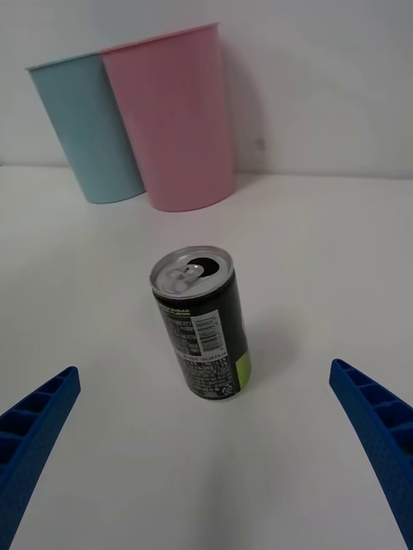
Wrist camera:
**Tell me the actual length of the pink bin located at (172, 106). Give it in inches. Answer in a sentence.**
Measured end to end, the pink bin located at (172, 106) is approximately 8.5 in.

